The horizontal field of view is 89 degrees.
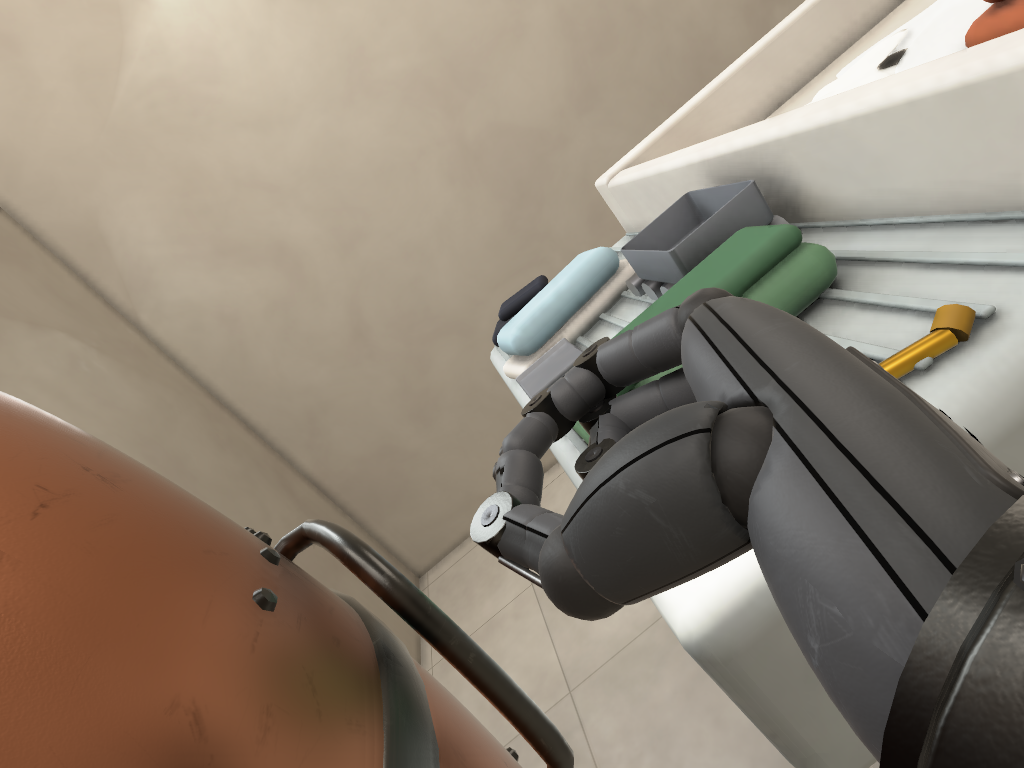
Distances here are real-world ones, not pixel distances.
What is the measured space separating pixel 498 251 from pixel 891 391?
2.000 meters

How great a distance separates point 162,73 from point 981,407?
7.211 feet

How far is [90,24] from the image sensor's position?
5.252 feet

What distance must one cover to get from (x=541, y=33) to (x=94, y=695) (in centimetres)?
218.1

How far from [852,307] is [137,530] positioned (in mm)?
533

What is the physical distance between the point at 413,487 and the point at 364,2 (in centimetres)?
176.6

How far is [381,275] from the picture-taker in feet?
6.385

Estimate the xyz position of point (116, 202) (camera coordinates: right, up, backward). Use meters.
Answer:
(-1.322, 0.607, -1.732)

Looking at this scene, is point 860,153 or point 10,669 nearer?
point 10,669

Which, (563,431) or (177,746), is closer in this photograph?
(177,746)

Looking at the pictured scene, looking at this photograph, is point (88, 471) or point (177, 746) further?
point (88, 471)

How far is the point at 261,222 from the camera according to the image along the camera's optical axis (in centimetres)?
182.7

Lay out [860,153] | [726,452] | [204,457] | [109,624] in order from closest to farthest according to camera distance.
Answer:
[726,452]
[109,624]
[860,153]
[204,457]

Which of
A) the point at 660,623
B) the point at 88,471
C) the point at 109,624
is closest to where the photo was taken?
the point at 109,624

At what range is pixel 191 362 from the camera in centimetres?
190.2

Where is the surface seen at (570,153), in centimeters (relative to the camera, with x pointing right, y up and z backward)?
(22.1, 87.1, -195.8)

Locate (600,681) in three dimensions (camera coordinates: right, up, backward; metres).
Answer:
(0.223, -0.750, -1.307)

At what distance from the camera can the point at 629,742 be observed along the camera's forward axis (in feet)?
3.750

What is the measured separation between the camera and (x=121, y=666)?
0.097 meters

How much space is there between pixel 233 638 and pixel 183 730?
2.5cm

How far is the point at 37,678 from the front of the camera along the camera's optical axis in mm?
86

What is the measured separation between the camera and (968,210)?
1.458 feet

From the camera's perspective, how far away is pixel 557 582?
95 mm
